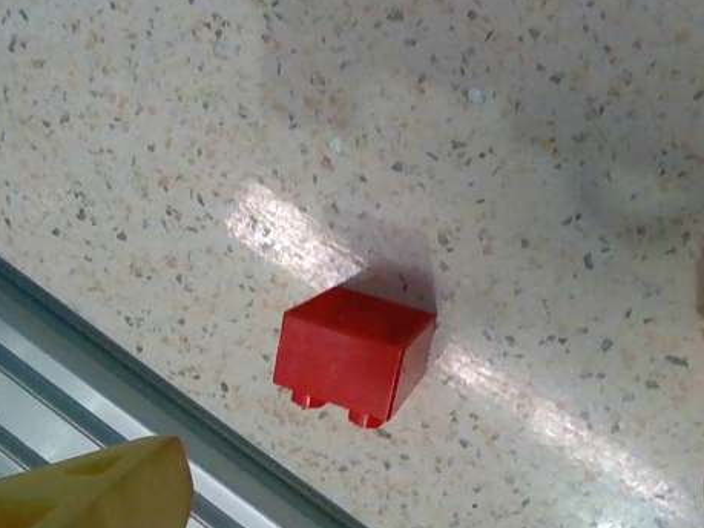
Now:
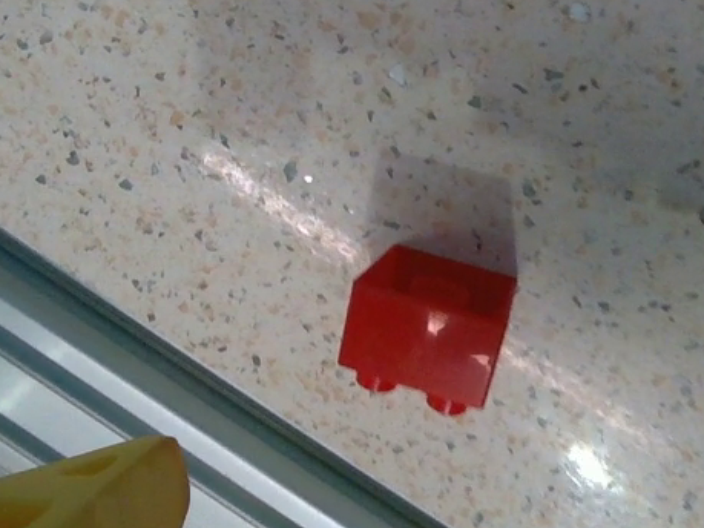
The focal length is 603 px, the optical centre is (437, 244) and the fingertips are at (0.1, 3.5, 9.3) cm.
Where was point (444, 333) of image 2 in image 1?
[361, 358]
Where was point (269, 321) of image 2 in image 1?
[235, 352]
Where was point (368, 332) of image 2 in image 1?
[297, 355]
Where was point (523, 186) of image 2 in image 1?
[438, 236]
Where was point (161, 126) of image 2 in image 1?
[151, 188]
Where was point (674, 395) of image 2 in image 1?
[574, 419]
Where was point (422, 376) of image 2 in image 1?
[344, 395]
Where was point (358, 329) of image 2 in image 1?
[288, 353]
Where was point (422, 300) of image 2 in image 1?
[340, 328]
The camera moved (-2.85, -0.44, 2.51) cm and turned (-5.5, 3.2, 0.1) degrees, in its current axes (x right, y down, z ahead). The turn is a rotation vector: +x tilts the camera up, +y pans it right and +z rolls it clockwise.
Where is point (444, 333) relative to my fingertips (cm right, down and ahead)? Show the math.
In image 1: (361, 358)
Lens distortion: small
Corrected for the turn = (361, 358) rotated by (5.5, -3.2, -0.1) degrees = (328, 300)
Parallax in x = 328 - 444 = -116 px
Pixels from centre = 328 - 437 = -109 px
Depth = (focal length * move right - pixels from centre * move ahead) / parallax = (603 * (-2.85) - (-109) * 2.51) / (-116) = (-1718.55 - (-273.59)) / (-116) = -1444.96 / (-116) = 12.5 cm
Right of the camera = (x - centre x) * depth / focal length = (444 - 437) * 12.5 / 603 = 0.1 cm
Down from the camera = (y - centre y) * depth / focal length = (333 - 244) * 12.5 / 603 = 1.8 cm
Offset = (right, down, depth) - fingertips = (0.1, 1.8, 12.5) - (0.1, 3.5, 9.3) = (0.0, -1.7, 3.2) cm
Between the fingers? no
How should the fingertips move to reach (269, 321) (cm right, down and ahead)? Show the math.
In image 1: (235, 352)
Lens distortion: small
Corrected for the turn = (235, 352) rotated by (5.5, -3.2, -0.1) degrees = (200, 295)
Parallax in x = 200 - 269 = -69 px
Pixels from centre = 200 - 437 = -237 px
Depth = (focal length * move right - pixels from centre * move ahead) / parallax = (603 * (-2.85) - (-237) * 2.51) / (-69) = (-1718.55 - (-594.87)) / (-69) = -1123.68 / (-69) = 16.3 cm
Right of the camera = (x - centre x) * depth / focal length = (269 - 437) * 16.3 / 603 = -4.5 cm
Down from the camera = (y - centre y) * depth / focal length = (321 - 244) * 16.3 / 603 = 2.1 cm
Offset = (right, down, depth) - fingertips = (-4.5, 2.1, 16.3) - (0.1, 3.5, 9.3) = (-4.6, -1.4, 7.0) cm
Between the fingers? no
